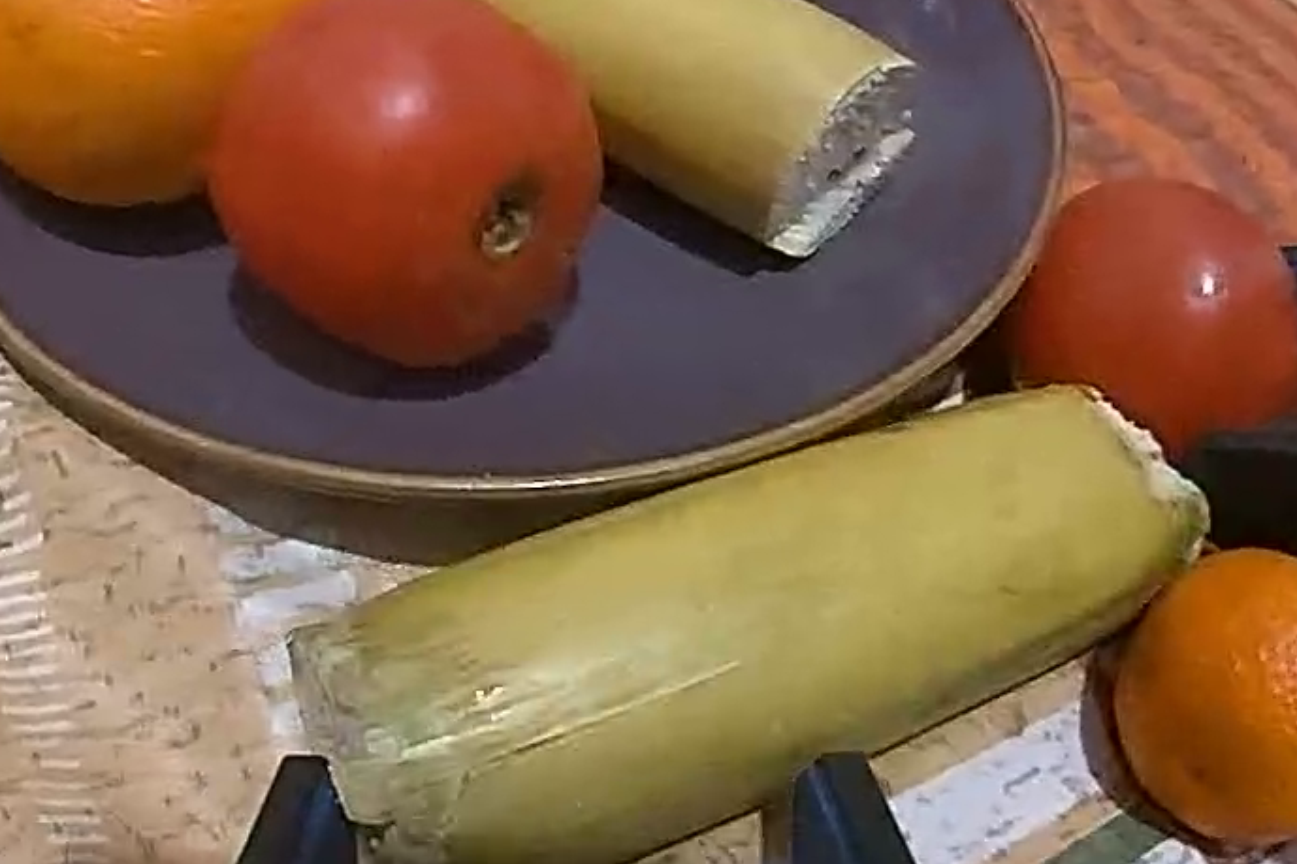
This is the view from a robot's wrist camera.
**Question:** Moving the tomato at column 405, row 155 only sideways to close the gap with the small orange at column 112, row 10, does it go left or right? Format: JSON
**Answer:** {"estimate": "left"}

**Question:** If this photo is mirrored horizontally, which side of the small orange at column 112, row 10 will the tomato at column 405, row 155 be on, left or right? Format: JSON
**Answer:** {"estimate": "left"}

